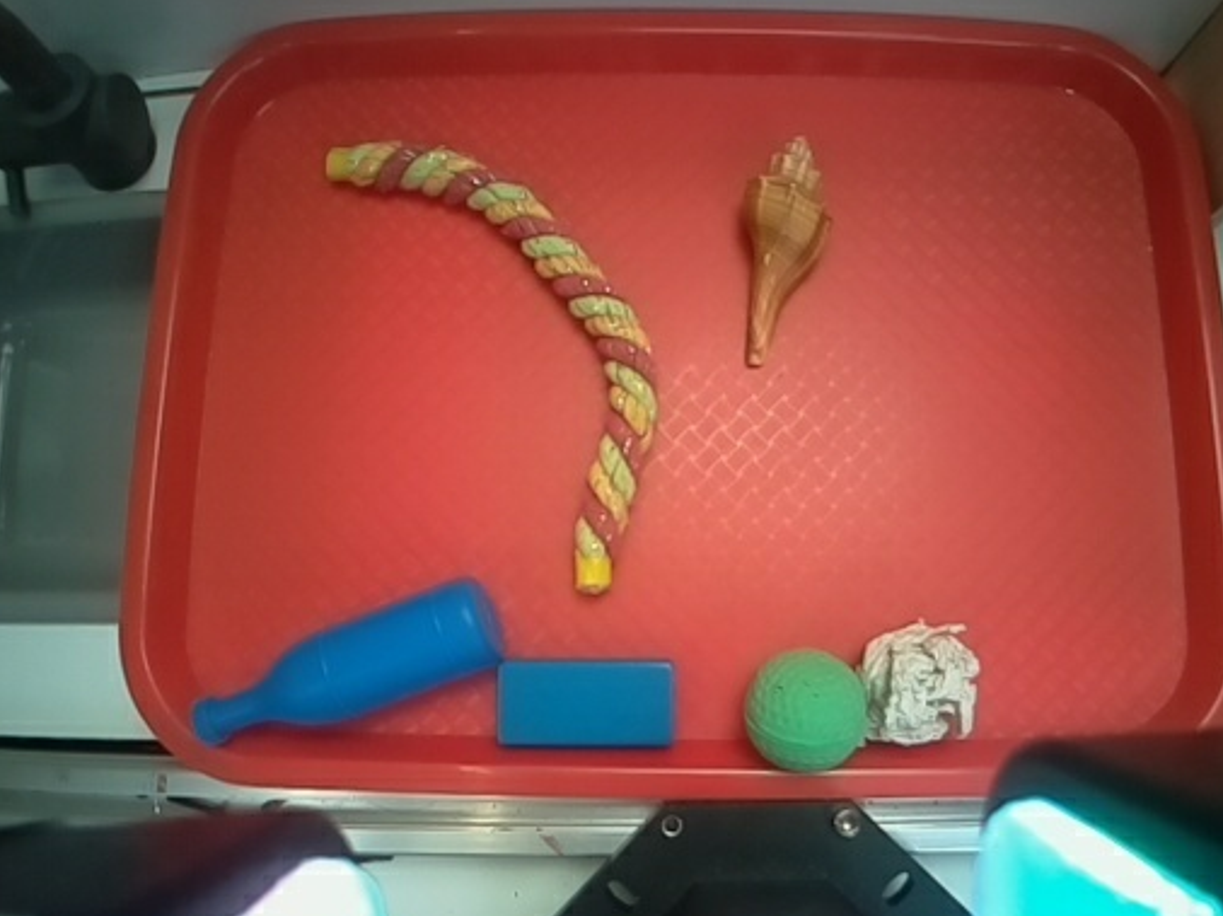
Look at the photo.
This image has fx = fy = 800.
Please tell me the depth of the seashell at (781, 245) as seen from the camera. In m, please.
About 0.30m.
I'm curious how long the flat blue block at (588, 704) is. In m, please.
Estimated 0.06m.
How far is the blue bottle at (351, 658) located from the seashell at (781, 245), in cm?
It comes to 22cm.
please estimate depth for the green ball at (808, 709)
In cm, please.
27cm or so.
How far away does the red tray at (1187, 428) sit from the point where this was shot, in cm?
Looks like 30cm.
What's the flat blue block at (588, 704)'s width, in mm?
Best guess: 30mm.
